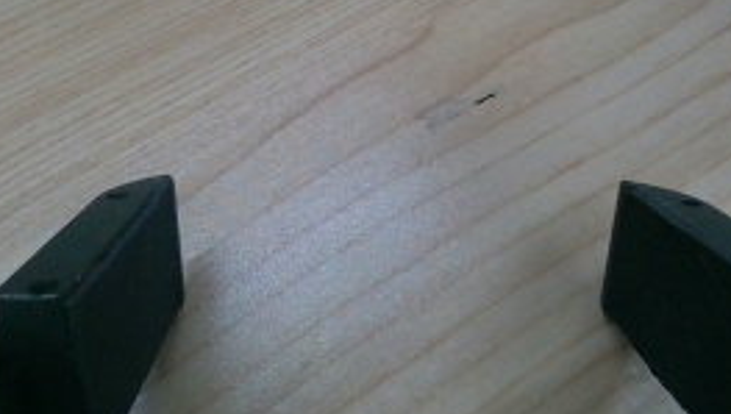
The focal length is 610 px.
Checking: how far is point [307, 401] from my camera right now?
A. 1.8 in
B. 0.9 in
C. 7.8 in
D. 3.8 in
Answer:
D. 3.8 in
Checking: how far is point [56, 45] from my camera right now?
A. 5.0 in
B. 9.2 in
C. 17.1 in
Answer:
A. 5.0 in
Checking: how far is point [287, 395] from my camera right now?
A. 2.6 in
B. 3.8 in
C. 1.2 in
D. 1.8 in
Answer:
B. 3.8 in
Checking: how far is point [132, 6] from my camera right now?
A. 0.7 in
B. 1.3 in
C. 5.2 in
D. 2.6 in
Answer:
C. 5.2 in
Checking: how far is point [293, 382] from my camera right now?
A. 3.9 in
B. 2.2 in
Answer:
A. 3.9 in
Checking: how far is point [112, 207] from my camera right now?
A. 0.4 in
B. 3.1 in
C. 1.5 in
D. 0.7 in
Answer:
B. 3.1 in
